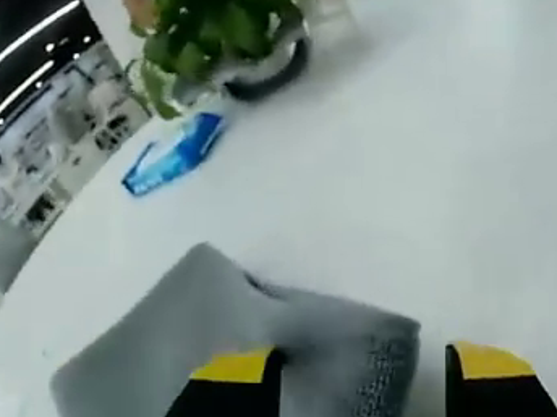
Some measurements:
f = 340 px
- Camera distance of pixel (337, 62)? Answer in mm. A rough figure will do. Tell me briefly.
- Close to 502 mm.
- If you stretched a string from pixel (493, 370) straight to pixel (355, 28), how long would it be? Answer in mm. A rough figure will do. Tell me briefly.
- Looks like 706 mm.
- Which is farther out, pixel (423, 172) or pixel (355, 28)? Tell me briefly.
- Pixel (355, 28), I'd say.
